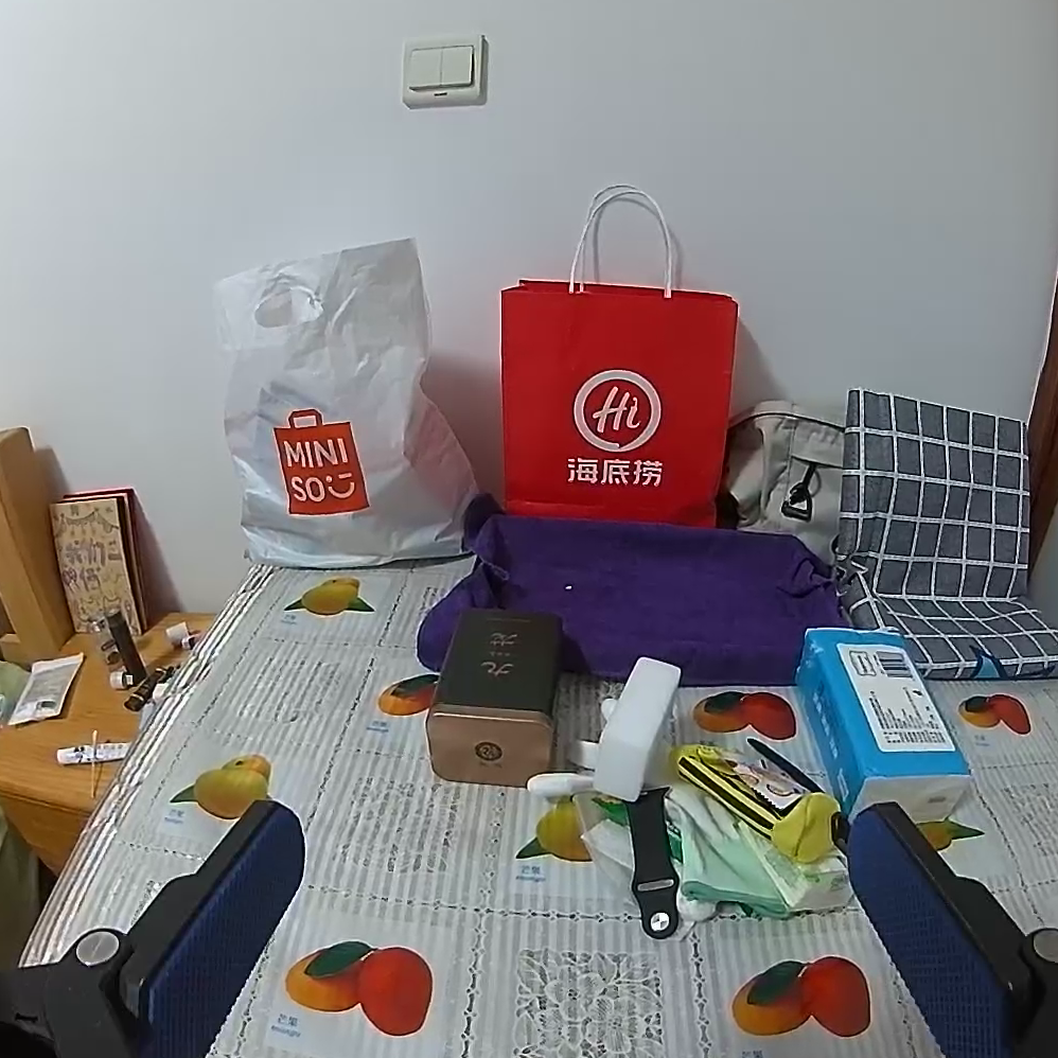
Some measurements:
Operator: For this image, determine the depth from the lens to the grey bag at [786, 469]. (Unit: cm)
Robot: About 66.3 cm
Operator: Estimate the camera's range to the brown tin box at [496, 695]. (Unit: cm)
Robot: About 41.3 cm
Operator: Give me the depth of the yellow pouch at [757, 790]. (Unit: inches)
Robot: About 13.9 in
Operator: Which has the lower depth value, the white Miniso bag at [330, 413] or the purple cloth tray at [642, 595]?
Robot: The white Miniso bag
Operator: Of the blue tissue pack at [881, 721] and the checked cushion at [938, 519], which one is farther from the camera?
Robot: The checked cushion
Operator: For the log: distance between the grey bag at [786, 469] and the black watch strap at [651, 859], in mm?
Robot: About 461 mm
